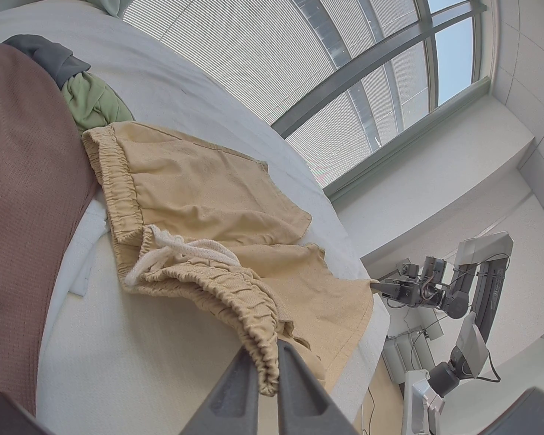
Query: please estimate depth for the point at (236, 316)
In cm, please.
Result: 7.8 cm
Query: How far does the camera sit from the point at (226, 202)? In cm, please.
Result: 29.4 cm
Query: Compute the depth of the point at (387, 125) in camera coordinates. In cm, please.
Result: 171.8 cm
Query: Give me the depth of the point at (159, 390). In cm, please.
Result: 9.3 cm
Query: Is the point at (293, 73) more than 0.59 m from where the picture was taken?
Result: yes
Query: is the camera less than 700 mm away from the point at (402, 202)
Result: no
